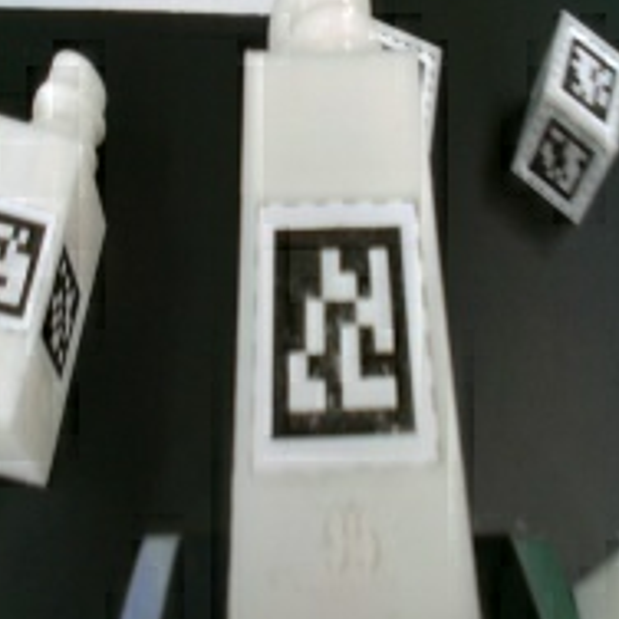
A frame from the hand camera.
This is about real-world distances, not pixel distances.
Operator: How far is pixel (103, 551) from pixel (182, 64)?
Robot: They're about 117 mm apart.
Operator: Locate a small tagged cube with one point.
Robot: (567, 116)
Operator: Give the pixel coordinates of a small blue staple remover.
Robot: I can't find the small blue staple remover in this picture.
